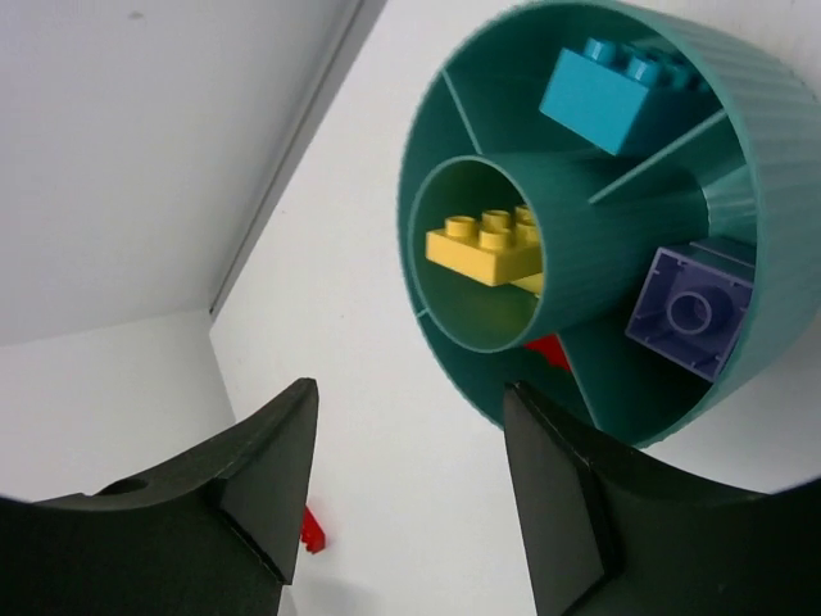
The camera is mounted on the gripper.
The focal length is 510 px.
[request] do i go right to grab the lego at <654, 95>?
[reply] Yep
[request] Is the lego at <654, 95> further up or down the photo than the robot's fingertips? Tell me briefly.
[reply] The lego at <654, 95> is further up in the photo.
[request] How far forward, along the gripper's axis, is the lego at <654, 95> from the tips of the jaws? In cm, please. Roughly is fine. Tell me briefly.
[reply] The lego at <654, 95>: 5 cm.
